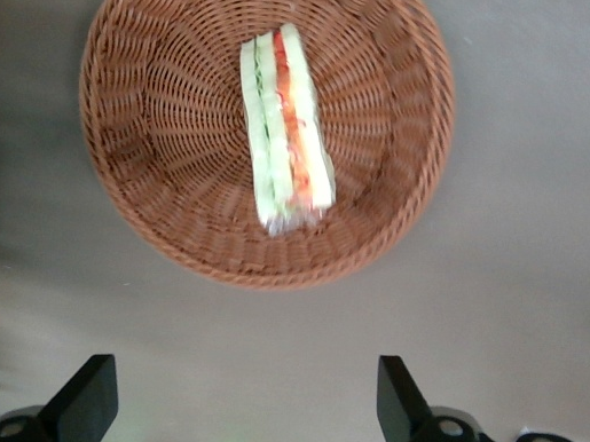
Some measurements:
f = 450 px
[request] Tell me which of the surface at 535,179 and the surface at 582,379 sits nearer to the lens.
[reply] The surface at 535,179.
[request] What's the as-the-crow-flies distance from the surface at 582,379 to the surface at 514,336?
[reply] Approx. 10.2 cm.
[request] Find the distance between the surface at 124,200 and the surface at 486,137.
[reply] Approx. 32.2 cm.
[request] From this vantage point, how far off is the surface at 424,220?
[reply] Approx. 43.3 cm.
